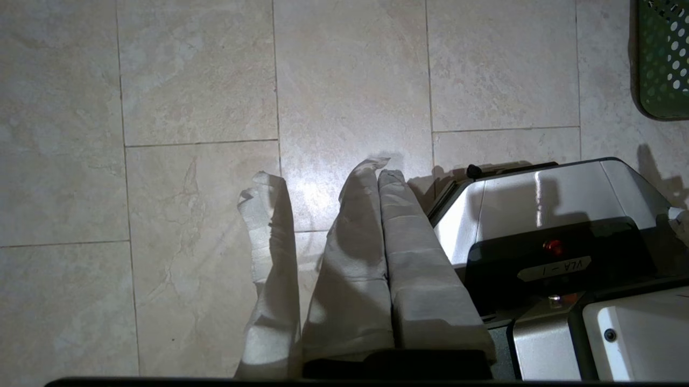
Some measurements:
> depth of the point at [624, 42]
The picture puts the point at [624, 42] at a depth of 0.774 m.
> How far from the camera would you say the point at [475, 62] is?
Seen from the camera, the point at [475, 62] lies at a depth of 0.773 m.
> What's the camera depth reading for the point at [542, 21]?
Relative to the camera, the point at [542, 21] sits at a depth of 0.773 m.
> How far away from the viewer does the point at [307, 278] sit?
The distance from the camera to the point at [307, 278] is 0.793 m.
> Please tell me the depth of the point at [512, 112] as seen from the camera.
Relative to the camera, the point at [512, 112] sits at a depth of 0.775 m.
> For this image, determine the depth of the point at [343, 140].
Along the camera's viewing axis, the point at [343, 140] is 0.775 m out.
